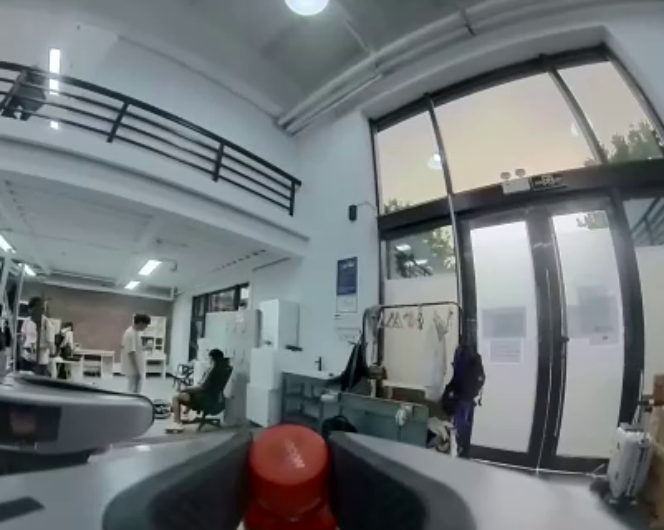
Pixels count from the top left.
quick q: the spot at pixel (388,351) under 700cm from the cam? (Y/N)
Y
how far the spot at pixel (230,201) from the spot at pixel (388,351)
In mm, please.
2481
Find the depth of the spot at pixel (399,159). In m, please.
3.482
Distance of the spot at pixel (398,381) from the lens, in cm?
253.1
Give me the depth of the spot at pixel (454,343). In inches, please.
89.2
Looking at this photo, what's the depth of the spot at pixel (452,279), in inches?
103.7
